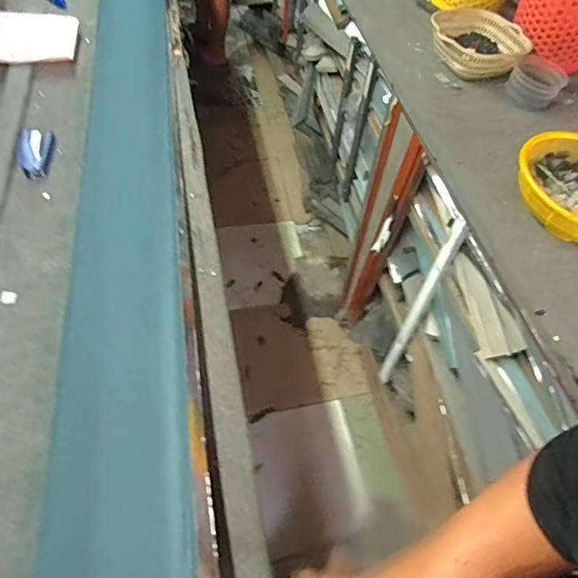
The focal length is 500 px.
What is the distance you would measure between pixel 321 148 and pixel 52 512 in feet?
5.627

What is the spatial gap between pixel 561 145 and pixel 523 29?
0.384m

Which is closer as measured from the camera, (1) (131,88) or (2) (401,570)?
(2) (401,570)

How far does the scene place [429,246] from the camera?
1.117 m

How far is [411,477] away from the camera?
136.8cm

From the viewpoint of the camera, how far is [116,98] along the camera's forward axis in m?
1.022

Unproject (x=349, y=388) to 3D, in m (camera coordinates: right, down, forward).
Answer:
(0.210, 0.327, 1.708)

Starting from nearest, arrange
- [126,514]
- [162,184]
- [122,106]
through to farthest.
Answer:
1. [126,514]
2. [162,184]
3. [122,106]

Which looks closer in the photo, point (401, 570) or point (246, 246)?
point (401, 570)

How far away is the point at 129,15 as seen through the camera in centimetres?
119.2

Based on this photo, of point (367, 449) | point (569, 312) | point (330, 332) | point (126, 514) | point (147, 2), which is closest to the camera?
point (126, 514)

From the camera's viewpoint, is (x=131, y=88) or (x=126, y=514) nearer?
(x=126, y=514)

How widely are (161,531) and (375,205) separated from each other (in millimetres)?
973

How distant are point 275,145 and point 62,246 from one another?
5.509 ft

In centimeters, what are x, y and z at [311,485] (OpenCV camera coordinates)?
(7.8, 59.3, 159.2)

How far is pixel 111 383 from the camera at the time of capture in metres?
0.661

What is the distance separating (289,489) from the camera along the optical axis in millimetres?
1566

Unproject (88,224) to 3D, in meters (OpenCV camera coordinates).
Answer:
(-0.325, -0.110, 0.839)

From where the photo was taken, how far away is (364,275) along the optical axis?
1.560 meters

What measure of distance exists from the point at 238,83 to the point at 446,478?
223.6 cm

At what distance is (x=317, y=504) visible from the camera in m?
1.578

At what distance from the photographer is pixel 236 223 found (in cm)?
218.1

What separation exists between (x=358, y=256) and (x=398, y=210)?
37.9 cm
